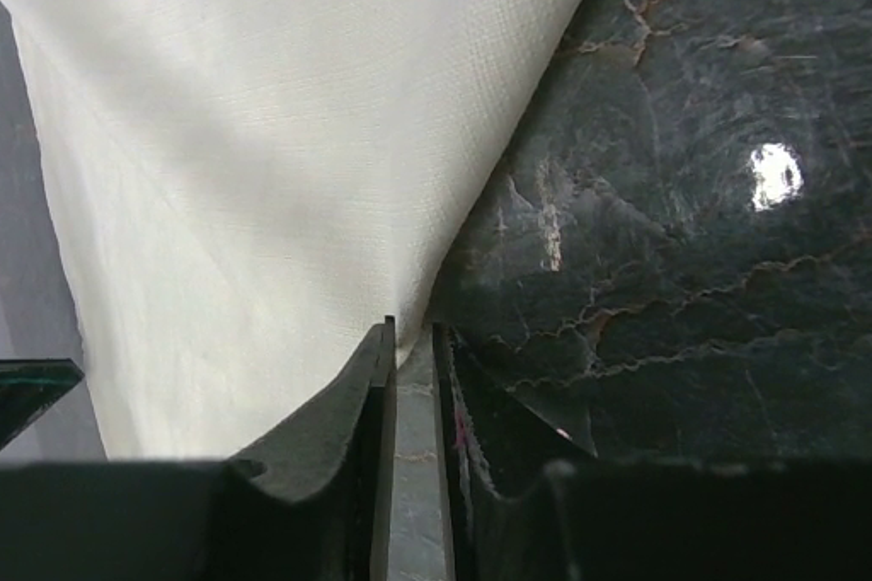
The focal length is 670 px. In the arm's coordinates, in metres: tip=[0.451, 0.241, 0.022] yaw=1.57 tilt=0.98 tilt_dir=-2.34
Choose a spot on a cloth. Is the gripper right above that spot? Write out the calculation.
Cloth: pixel (285, 41)
Going straight down, the gripper lands at: (440, 332)
Offset right in the picture ~ -0.048 m
Offset up in the picture ~ 0.066 m
Picture right, in the arm's axes = (cos(yaw), sin(yaw)) = (cos(1.57), sin(1.57)) = (0.001, 1.000)
Picture up, in the arm's axes = (-sin(yaw), cos(yaw)) = (-1.000, 0.001)
Move = offset right * picture right + offset up * picture up = -0.048 * (0.001, 1.000) + 0.066 * (-1.000, 0.001) = (-0.066, -0.048) m
Target = tip + move = (0.451, 0.241) + (-0.066, -0.048) = (0.385, 0.193) m
Distance to move = sqrt((-0.066)**2 + (-0.048)**2) = 0.082 m
Lined up (within 0.02 m)? 0.082 >= 0.02, so no
